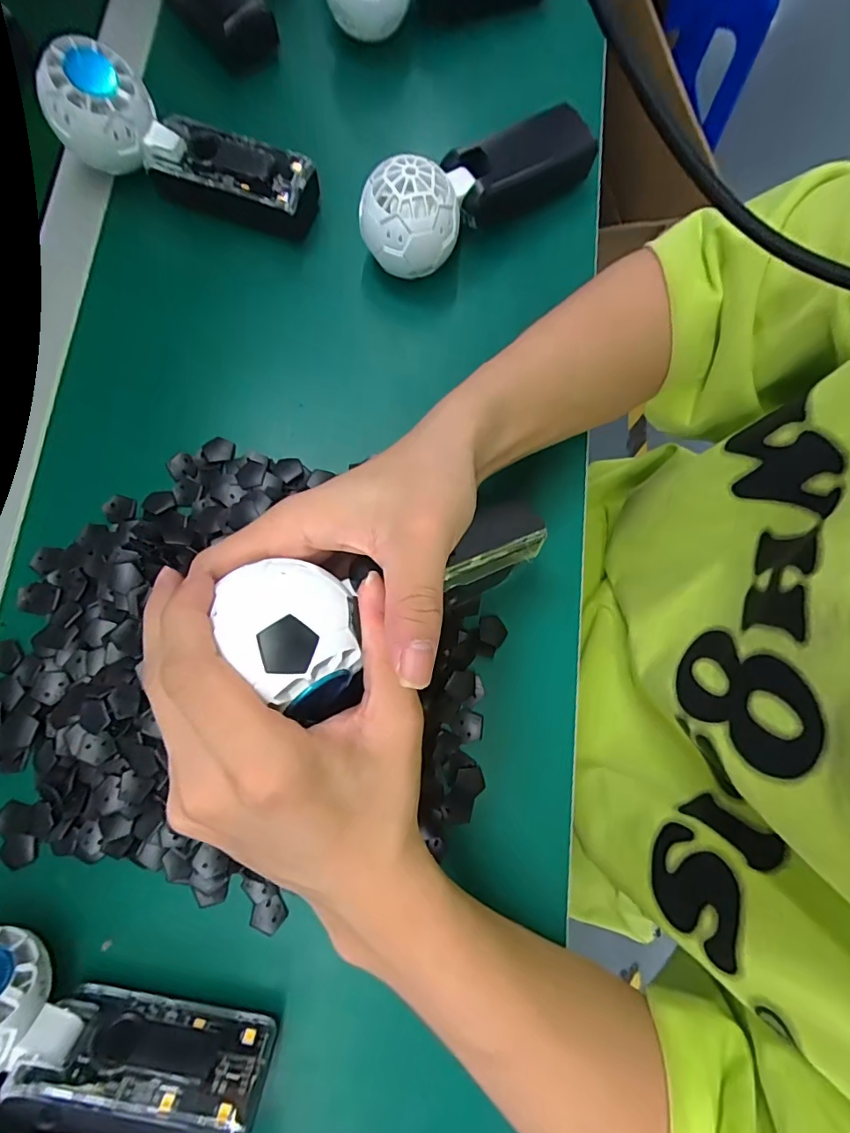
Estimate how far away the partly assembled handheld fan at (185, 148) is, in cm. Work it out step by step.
Edges: (35, 70), (314, 224)
Real span ≈ 20.8 cm
Span in pixels = √((314 - 35)² + (224 - 70)²) = 319 px
Focal length ≈ 500 px
Depth = focal length × real span / span in pixels = 500 × 20.8 / 319 = 32.6 cm
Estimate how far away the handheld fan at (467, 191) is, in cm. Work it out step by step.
Edges: (365, 245), (580, 116)
Real span ≈ 16.5 cm
Span in pixels = √((580 - 365)² + (245 - 116)²) = 251 px
Depth = focal length × real span / span in pixels = 500 × 16.5 / 251 = 32.9 cm
